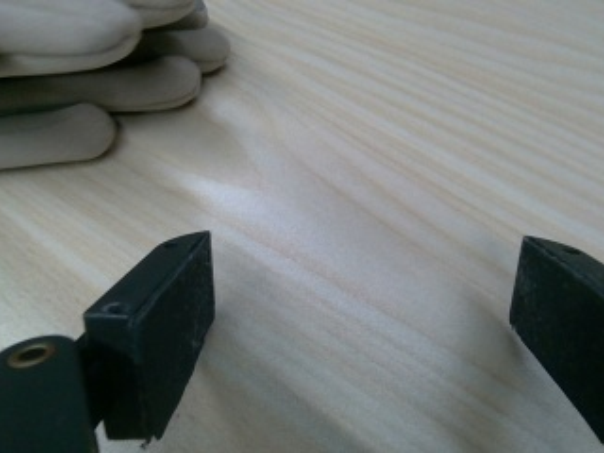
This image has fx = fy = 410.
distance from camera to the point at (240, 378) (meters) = 0.100
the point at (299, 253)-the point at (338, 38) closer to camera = point at (299, 253)
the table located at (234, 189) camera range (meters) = 0.127
